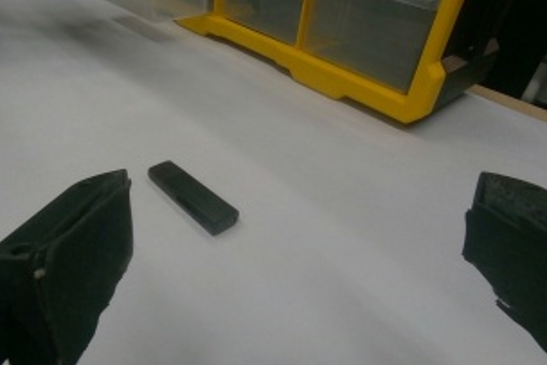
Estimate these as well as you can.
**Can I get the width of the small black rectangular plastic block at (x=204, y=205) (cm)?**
Around 1.7 cm across.

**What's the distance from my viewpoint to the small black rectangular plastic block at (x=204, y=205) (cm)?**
It's about 20.5 cm away.

